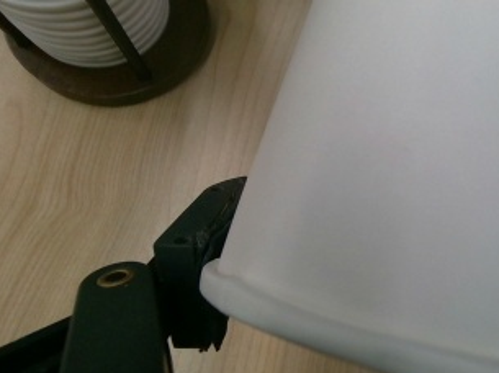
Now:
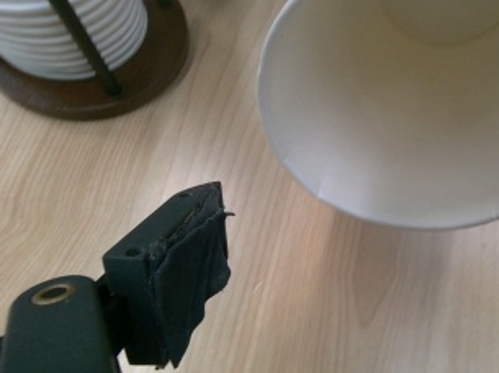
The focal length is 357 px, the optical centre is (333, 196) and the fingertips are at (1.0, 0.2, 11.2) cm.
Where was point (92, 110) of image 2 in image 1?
[126, 96]
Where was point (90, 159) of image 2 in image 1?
[129, 143]
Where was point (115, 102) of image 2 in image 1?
[147, 86]
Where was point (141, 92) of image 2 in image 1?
[170, 75]
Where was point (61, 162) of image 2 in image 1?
[104, 147]
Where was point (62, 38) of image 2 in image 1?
[96, 29]
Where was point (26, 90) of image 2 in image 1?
[66, 80]
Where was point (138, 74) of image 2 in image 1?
[165, 58]
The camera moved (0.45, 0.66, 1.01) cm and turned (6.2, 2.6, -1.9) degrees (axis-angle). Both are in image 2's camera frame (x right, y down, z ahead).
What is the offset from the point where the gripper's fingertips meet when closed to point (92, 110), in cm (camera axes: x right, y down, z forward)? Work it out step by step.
Match in image 1: (126, 96)
Lens distortion: small
Corrected for the turn = (126, 96) rotated by (-6.2, -2.6, 1.9) degrees = (112, 127)
Shift in x = 112 - 92 = 20 px
Pixels from centre = 112 - 333 = -221 px
Depth = (focal length * move right - pixels from centre * move ahead) / shift = (357 * 0.45 - (-221) * 1.01) / 20 = (160.65 - (-223.21)) / 20 = 383.86 / 20 = 19.2 cm
Right of the camera ≈ -13.1 cm
Down from the camera ≈ -4.7 cm
Offset = (right, down, depth) - fingertips = (-13.1, -4.7, 19.2) - (1.0, 0.2, 11.2) = (-14.1, -4.9, 8.0) cm
Is that point where the fingertips would close? no
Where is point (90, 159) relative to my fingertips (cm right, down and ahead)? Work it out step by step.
Match in image 1: (129, 143)
Lens distortion: small
Corrected for the turn = (129, 143) rotated by (-6.2, -2.6, 1.9) degrees = (111, 174)
Shift in x = 111 - 90 = 21 px
Pixels from centre = 111 - 333 = -222 px
Depth = (focal length * move right - pixels from centre * move ahead) / shift = (357 * 0.45 - (-222) * 1.01) / 21 = (160.65 - (-224.22)) / 21 = 384.87 / 21 = 18.3 cm
Right of the camera = (x - centre x) * depth / focal length = (90 - 333) * 18.3 / 357 = -12.5 cm
Down from the camera = (y - centre y) * depth / focal length = (159 - 196) * 18.3 / 357 = -1.9 cm
Offset = (right, down, depth) - fingertips = (-12.5, -1.9, 18.3) - (1.0, 0.2, 11.2) = (-13.5, -2.1, 7.1) cm
Is that point where the fingertips would close? no
